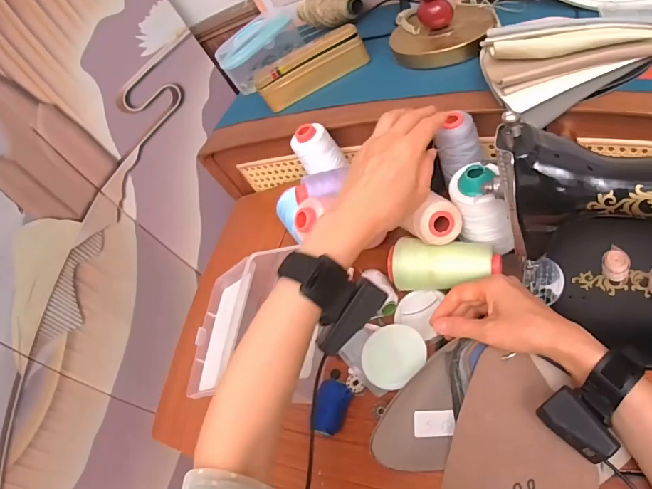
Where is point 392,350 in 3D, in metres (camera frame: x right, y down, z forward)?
(0.063, 0.100, 0.403)

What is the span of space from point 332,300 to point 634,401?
0.246 meters

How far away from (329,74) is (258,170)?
0.199 meters

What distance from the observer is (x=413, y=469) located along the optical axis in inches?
13.98

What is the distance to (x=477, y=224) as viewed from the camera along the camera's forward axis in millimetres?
410

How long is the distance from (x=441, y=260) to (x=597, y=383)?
188mm

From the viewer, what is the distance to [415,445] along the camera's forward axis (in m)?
0.367

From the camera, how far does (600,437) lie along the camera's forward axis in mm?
255

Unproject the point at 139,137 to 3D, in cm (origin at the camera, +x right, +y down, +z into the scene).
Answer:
(-46.6, -27.2, 98.4)

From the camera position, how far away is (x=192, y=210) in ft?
3.800

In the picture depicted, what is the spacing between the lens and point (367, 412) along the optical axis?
15.95 inches

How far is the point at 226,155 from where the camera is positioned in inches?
27.76

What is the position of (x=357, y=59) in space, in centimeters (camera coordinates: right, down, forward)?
(3.1, -26.7, 59.2)

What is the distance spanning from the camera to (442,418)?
1.211 feet

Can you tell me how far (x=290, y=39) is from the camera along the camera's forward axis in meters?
0.740
